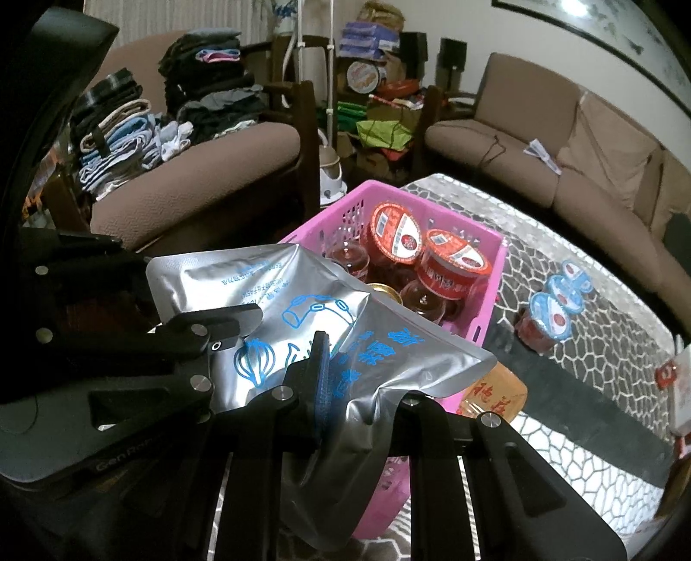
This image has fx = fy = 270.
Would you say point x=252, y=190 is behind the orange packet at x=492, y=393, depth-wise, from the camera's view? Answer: yes
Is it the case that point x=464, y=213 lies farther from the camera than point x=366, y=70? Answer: no
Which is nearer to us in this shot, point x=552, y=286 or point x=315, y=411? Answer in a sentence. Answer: Comparing point x=552, y=286 with point x=315, y=411, the nearer to the camera is point x=315, y=411.
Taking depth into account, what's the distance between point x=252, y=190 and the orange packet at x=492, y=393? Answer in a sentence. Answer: As the crow flies, point x=252, y=190 to the orange packet at x=492, y=393 is 30.9 in.
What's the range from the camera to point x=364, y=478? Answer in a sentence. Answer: Point x=364, y=478 sits 2.4 in from the camera.
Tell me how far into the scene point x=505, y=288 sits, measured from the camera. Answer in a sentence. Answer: Point x=505, y=288 is at a depth of 13.3 in.
